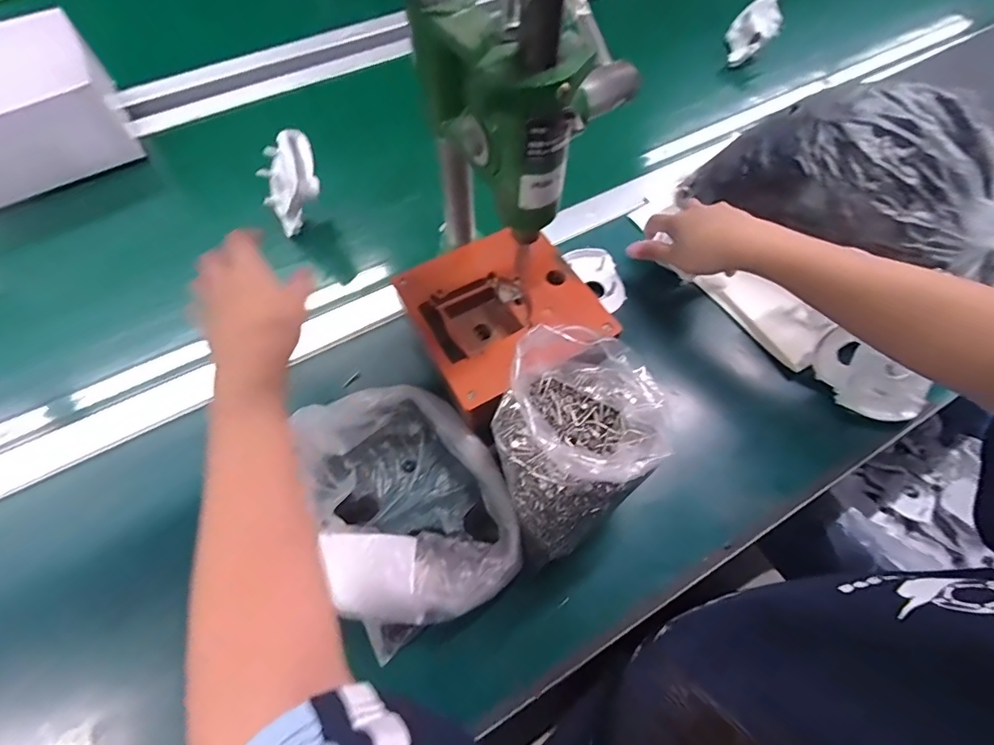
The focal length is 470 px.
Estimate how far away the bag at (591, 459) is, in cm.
35.5
